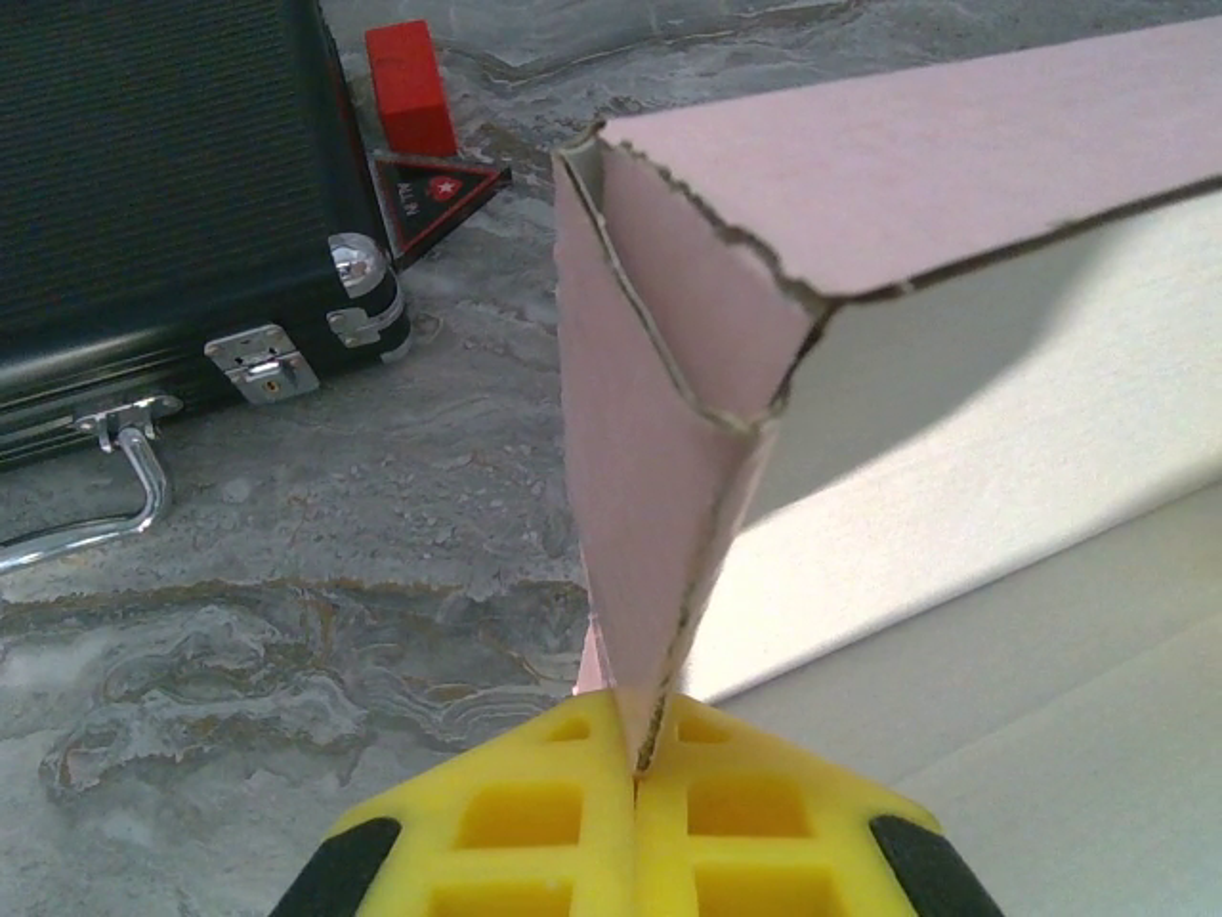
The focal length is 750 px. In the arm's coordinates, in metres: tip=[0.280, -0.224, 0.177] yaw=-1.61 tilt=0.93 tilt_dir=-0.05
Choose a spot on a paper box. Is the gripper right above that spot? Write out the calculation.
Paper box: at (652, 480)
Going straight down, the gripper lands at: (630, 741)
Offset right in the picture ~ 0.000 m
Offset up in the picture ~ 0.014 m
Picture right, in the arm's axes = (cos(yaw), sin(yaw)) = (cos(-1.61), sin(-1.61)) = (-0.039, -0.999)
Picture up, in the arm's axes = (-sin(yaw), cos(yaw)) = (0.999, -0.039)
Move = offset right * picture right + offset up * picture up = 0.000 * (-0.039, -0.999) + 0.014 * (0.999, -0.039) = (0.014, -0.001) m
Goal = tip + move = (0.280, -0.224) + (0.014, -0.001) = (0.294, -0.225) m
Length of the move = sqrt(0.014**2 + (-0.001)**2) = 0.014 m
Lined up (within 0.02 m)? 0.014 < 0.02, so yes
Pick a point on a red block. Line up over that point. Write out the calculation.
Red block: at (403, 86)
Going straight down, the gripper lands at: (630, 741)
Offset right in the picture ~ -0.099 m
Offset up in the picture ~ 0.290 m
Picture right, in the arm's axes = (cos(yaw), sin(yaw)) = (cos(-1.61), sin(-1.61)) = (-0.039, -0.999)
Picture up, in the arm's axes = (-sin(yaw), cos(yaw)) = (0.999, -0.039)
Move = offset right * picture right + offset up * picture up = -0.099 * (-0.039, -0.999) + 0.290 * (0.999, -0.039) = (0.294, 0.088) m
Goal = tip + move = (0.280, -0.224) + (0.294, 0.088) = (0.574, -0.136) m
Length of the move = sqrt(0.294**2 + 0.088**2) = 0.307 m
Lined up already (within 0.02 m)? 0.307 >= 0.02, so no
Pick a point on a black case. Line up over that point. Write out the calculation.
Black case: at (153, 172)
Going straight down, the gripper lands at: (630, 741)
Offset right in the picture ~ -0.168 m
Offset up in the picture ~ 0.201 m
Picture right, in the arm's axes = (cos(yaw), sin(yaw)) = (cos(-1.61), sin(-1.61)) = (-0.039, -0.999)
Picture up, in the arm's axes = (-sin(yaw), cos(yaw)) = (0.999, -0.039)
Move = offset right * picture right + offset up * picture up = -0.168 * (-0.039, -0.999) + 0.201 * (0.999, -0.039) = (0.207, 0.160) m
Goal = tip + move = (0.280, -0.224) + (0.207, 0.160) = (0.487, -0.064) m
Length of the move = sqrt(0.207**2 + 0.160**2) = 0.262 m
Lined up already (within 0.02 m)? 0.262 >= 0.02, so no
